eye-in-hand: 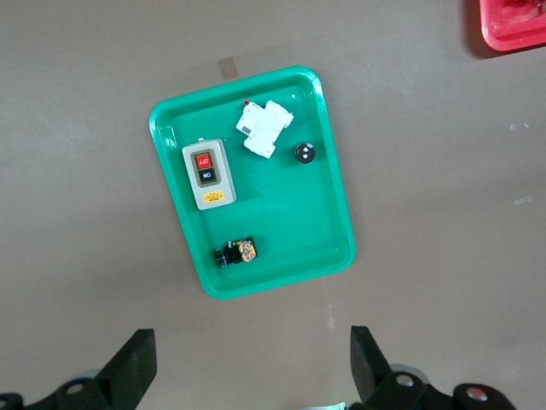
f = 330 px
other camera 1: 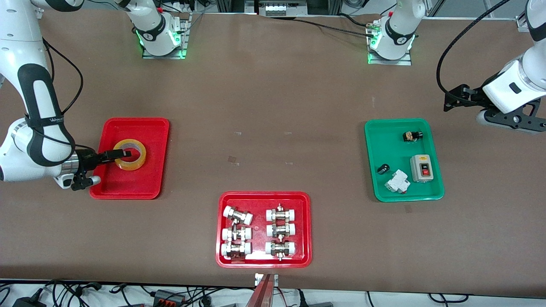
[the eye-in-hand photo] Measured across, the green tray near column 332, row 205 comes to 10.4 inches.
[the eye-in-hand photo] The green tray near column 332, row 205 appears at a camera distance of 21.5 inches.
